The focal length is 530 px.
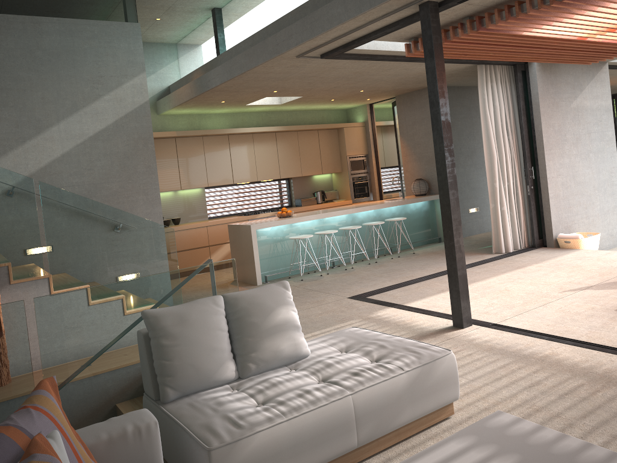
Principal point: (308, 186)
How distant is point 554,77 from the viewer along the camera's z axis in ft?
28.0

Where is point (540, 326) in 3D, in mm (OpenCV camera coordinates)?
(2041, 1227, 4679)

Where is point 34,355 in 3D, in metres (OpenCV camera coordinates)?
(-2.55, 1.57, 4.96)

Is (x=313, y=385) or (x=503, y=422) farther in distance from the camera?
(x=313, y=385)

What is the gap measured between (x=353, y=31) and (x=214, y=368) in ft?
12.1

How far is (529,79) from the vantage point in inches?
330

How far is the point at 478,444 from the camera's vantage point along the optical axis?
2.37m

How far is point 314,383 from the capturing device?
294 centimetres

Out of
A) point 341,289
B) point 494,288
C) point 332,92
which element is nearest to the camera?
point 494,288

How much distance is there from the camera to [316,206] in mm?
10944

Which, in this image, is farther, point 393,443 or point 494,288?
point 494,288

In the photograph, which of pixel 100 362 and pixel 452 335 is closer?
pixel 100 362

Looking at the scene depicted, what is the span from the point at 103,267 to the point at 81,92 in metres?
2.45

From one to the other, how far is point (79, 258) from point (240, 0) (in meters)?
4.48

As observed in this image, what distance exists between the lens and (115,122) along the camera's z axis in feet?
22.4

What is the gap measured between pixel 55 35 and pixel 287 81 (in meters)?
3.10

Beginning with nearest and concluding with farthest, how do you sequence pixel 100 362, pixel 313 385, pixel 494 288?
1. pixel 313 385
2. pixel 100 362
3. pixel 494 288

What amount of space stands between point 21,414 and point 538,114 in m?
8.16

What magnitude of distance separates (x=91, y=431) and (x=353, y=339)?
1.84m

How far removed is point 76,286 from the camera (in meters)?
5.27

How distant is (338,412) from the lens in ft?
8.73

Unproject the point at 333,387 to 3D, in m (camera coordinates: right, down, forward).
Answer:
(0.13, 1.05, 2.79)

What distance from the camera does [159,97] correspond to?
32.4 feet
